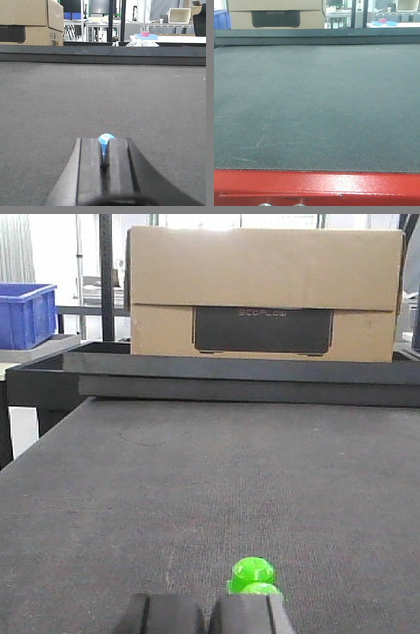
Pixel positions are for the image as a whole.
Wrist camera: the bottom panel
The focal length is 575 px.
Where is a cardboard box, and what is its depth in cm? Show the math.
Location: (261, 290)
Endpoints: (130, 292), (401, 296)
Apparent span = √((401 - 130)² + (296 - 292)²) = 271 px
True span ≈ 46.5 cm
Distance = focal length × true span / apparent span = 575 × 46.5 / 271 = 98.7 cm
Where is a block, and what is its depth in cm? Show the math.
Location: (252, 573)
Endpoints: (231, 576), (276, 576)
Apparent span = 276 - 231 = 45 px
True span ≈ 2.8 cm
Distance = focal length × true span / apparent span = 575 × 2.8 / 45 = 35.8 cm
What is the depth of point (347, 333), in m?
0.997
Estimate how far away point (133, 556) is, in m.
0.486
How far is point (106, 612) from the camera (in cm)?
40.9
